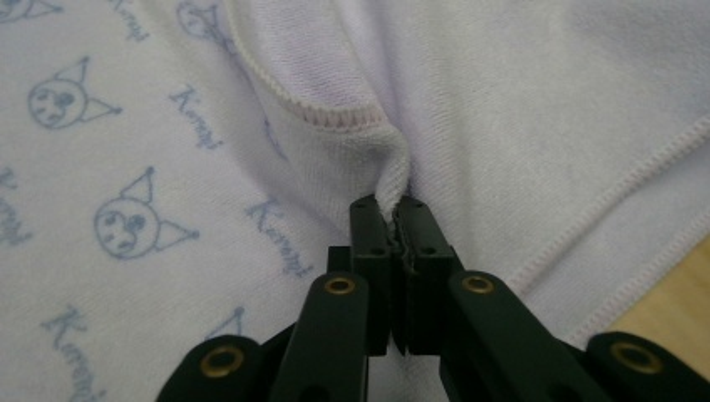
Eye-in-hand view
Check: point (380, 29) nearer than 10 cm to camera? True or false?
False

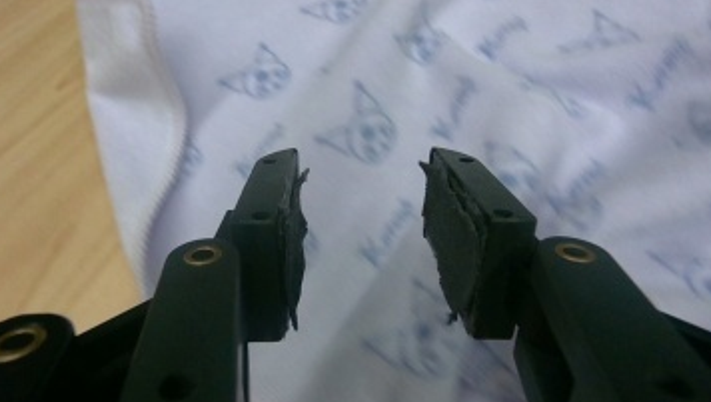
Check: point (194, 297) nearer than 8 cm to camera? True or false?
True

